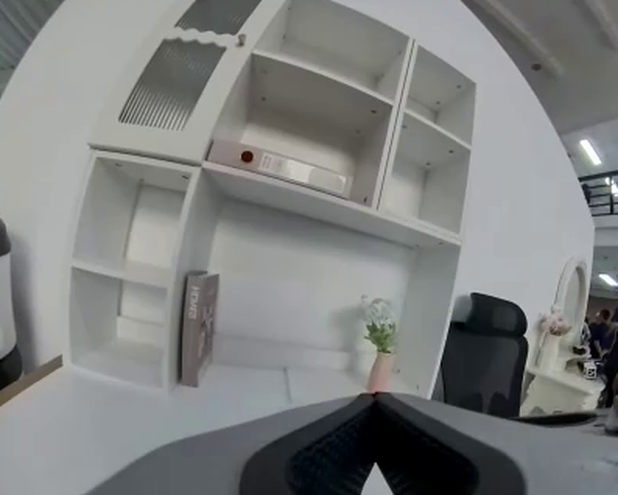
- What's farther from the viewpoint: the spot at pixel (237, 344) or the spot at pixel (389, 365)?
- The spot at pixel (237, 344)
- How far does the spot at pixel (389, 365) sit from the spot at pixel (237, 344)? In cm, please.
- 48.9 cm
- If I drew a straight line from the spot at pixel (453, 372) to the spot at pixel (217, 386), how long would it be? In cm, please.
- 83.3 cm
